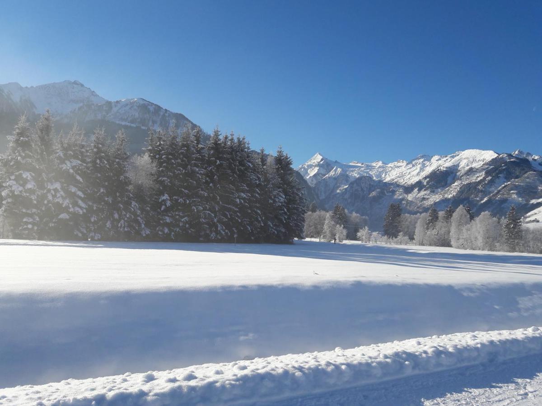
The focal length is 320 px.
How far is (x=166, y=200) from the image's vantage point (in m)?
28.6

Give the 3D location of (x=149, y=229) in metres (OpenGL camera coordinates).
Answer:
(-11.10, -2.42, -28.89)

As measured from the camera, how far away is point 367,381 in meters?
4.05

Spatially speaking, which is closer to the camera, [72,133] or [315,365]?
[315,365]

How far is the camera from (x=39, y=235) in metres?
23.9

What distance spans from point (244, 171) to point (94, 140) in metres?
14.3

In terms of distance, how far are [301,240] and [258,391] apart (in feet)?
170

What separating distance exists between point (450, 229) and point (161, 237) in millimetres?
67094

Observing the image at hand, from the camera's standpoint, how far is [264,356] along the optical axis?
5355 mm

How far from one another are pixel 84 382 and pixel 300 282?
484 cm

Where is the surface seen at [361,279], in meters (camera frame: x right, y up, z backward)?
(2.36, -2.02, -8.26)

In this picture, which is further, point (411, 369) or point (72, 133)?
point (72, 133)

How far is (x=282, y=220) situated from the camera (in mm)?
37281

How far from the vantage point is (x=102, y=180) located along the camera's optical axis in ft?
88.8

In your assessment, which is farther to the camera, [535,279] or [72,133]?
[72,133]

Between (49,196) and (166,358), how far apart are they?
24552 mm

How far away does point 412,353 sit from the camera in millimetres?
4809

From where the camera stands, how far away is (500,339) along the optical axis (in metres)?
5.70

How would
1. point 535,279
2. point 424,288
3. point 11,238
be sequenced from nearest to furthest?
point 424,288, point 535,279, point 11,238

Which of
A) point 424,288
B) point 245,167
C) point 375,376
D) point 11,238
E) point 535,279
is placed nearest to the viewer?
point 375,376

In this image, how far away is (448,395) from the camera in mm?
3807

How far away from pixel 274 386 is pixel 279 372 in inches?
11.9

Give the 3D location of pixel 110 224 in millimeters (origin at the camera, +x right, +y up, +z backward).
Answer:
(-13511, -1849, -26625)
